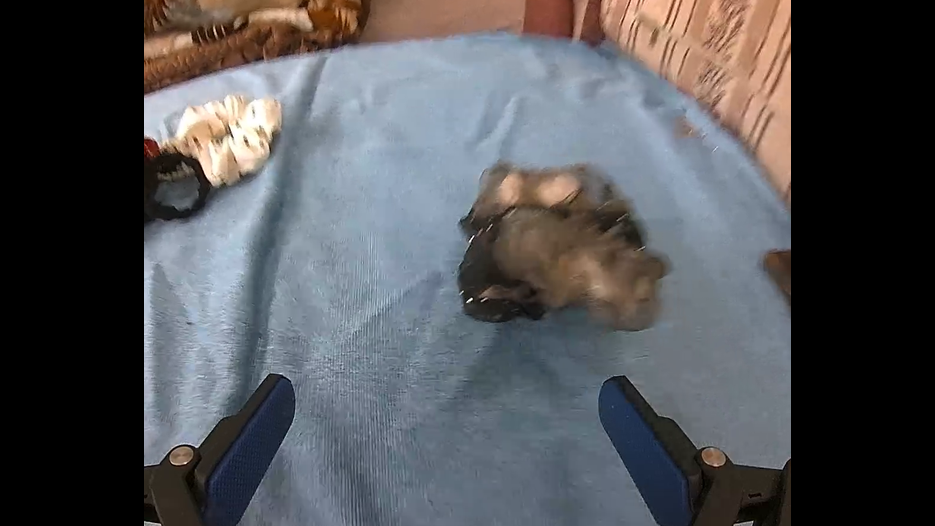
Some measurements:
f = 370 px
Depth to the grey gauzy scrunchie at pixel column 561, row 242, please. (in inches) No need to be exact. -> approximately 5 in
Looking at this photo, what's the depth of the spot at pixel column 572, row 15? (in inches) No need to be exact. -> approximately 20 in
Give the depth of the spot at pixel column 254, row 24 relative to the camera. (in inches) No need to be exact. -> approximately 14 in
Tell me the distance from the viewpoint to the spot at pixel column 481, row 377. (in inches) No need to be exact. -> approximately 6 in
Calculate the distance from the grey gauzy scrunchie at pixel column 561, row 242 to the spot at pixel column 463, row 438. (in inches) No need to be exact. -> approximately 3 in
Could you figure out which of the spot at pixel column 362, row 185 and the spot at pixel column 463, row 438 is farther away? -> the spot at pixel column 362, row 185
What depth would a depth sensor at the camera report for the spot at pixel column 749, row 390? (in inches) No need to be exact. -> approximately 6 in
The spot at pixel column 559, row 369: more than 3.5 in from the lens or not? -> yes
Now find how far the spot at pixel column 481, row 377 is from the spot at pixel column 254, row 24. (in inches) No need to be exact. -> approximately 20 in
